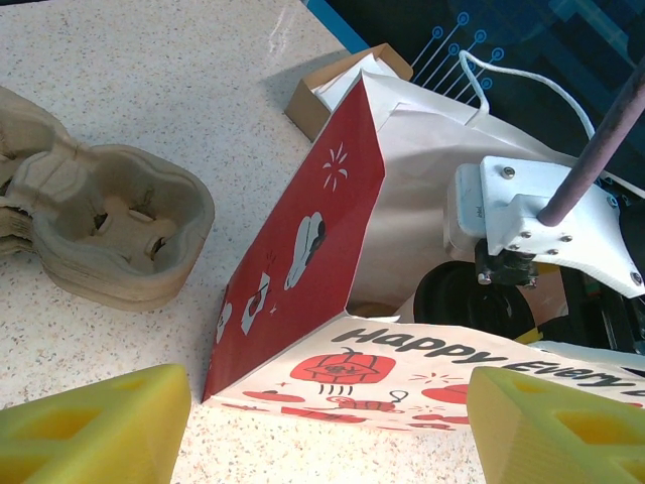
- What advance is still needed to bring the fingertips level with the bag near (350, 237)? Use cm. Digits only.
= 5.2
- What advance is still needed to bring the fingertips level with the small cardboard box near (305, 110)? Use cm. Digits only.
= 43.7
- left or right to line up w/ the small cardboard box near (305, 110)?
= left
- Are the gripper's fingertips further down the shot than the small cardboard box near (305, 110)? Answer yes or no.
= Yes.
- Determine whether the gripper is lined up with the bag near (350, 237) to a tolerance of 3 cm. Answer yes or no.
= Yes.
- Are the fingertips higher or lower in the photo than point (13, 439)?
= Higher.
